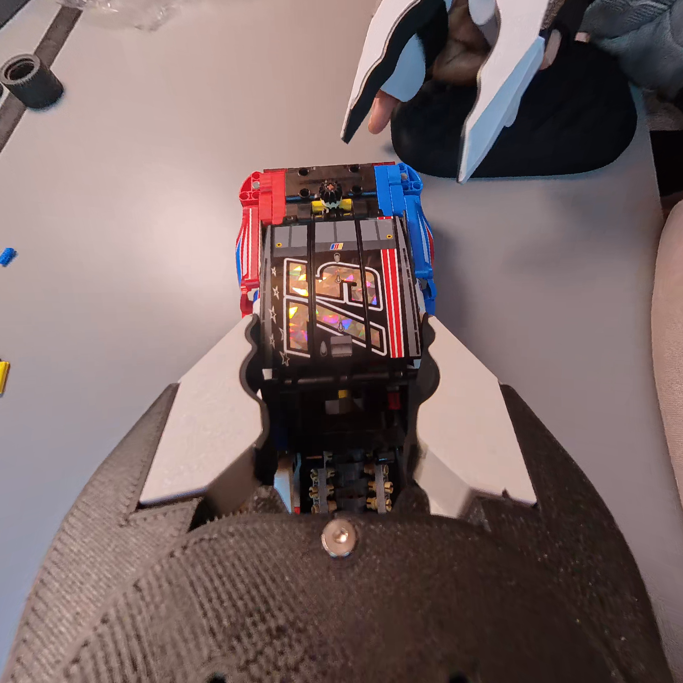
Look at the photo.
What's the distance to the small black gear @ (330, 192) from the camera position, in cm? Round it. 17 centimeters
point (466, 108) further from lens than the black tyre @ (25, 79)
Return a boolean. false
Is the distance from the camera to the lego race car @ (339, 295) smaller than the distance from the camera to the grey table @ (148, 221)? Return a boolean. true
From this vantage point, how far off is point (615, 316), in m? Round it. 0.19 meters
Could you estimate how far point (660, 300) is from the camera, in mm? 187 millimeters
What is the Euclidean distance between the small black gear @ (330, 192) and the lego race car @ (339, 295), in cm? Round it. 7 centimeters
